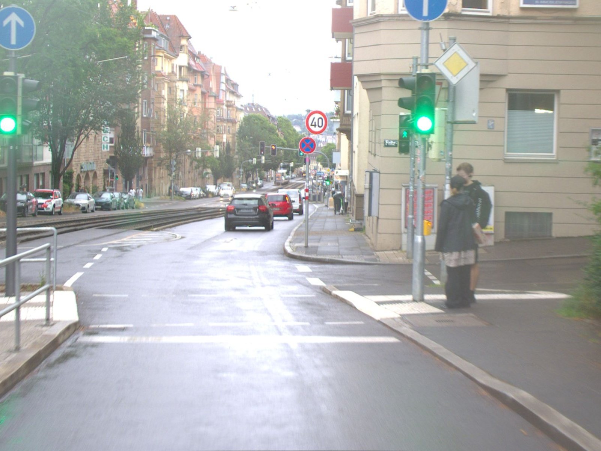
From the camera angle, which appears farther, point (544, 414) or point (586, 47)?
point (586, 47)

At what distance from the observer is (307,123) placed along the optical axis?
30879 mm

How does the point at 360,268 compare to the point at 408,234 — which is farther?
the point at 408,234

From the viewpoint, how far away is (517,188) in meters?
29.1

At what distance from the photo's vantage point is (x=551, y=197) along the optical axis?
29.1 meters

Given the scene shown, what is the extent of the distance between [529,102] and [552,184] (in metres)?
6.36

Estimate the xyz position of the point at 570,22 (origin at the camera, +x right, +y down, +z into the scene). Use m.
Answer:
(6.02, -4.49, 28.75)

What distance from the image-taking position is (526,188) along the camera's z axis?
2908cm

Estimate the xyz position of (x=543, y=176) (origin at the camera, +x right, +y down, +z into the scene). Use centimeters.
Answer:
(549, -111, 2904)

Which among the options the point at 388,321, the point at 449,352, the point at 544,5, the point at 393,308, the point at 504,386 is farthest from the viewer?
the point at 544,5

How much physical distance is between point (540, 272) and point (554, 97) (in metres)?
12.0

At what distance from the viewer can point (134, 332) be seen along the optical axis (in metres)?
13.8

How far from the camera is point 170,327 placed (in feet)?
47.3

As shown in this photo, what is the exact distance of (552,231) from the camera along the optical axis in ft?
96.1

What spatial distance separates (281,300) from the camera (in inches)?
712

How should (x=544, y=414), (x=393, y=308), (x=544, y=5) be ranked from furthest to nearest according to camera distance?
(x=544, y=5) → (x=393, y=308) → (x=544, y=414)

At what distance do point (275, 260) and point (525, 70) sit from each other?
7244mm

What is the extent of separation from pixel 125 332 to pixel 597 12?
1802cm

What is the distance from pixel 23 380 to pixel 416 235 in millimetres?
19284

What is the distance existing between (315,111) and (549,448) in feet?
76.1

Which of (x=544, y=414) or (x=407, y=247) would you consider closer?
(x=544, y=414)

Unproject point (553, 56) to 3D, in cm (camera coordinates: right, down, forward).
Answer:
(565, -374, 2882)

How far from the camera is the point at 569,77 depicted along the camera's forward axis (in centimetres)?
2885
